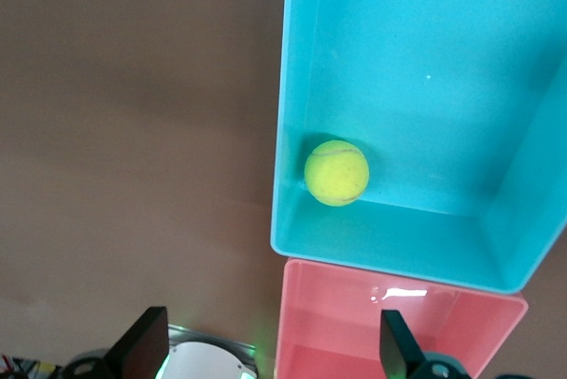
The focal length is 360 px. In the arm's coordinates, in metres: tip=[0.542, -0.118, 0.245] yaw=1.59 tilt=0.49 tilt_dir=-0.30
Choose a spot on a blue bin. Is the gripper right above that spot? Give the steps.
Blue bin: at (281, 128)
Where the gripper would land: (328, 110)
Error right in the image: about -0.029 m
Error up in the image: about 0.023 m (as if seen from straight overhead; perspective puts the point's pixel below the landing spot)
Image right, in the arm's axes = (cos(yaw), sin(yaw)) = (cos(1.59), sin(1.59)) = (-0.019, 1.000)
Image up, in the arm's axes = (-sin(yaw), cos(yaw)) = (-1.000, -0.019)
Move = error right * image right + error up * image up = -0.029 * (-0.019, 1.000) + 0.023 * (-1.000, -0.019) = (-0.022, -0.029) m
New position = tip + move = (0.542, -0.118) + (-0.022, -0.029) = (0.520, -0.147) m
Distance to move = sqrt((-0.022)^2 + (-0.029)^2) = 0.036 m
Lined up (within 0.02 m)? 0.036 >= 0.02, so no
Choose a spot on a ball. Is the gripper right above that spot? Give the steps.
Ball: at (336, 172)
Where the gripper would land: (328, 110)
Error right in the image: about 0.014 m
Error up in the image: about -0.038 m
Image right, in the arm's axes = (cos(yaw), sin(yaw)) = (cos(1.59), sin(1.59)) = (-0.019, 1.000)
Image up, in the arm's axes = (-sin(yaw), cos(yaw)) = (-1.000, -0.019)
Move = error right * image right + error up * image up = 0.014 * (-0.019, 1.000) + (-0.038) * (-1.000, -0.019) = (0.038, 0.015) m
New position = tip + move = (0.542, -0.118) + (0.038, 0.015) = (0.580, -0.103) m
Distance to move = sqrt(0.038^2 + 0.015^2) = 0.041 m
Lined up (within 0.02 m)? 0.041 >= 0.02, so no
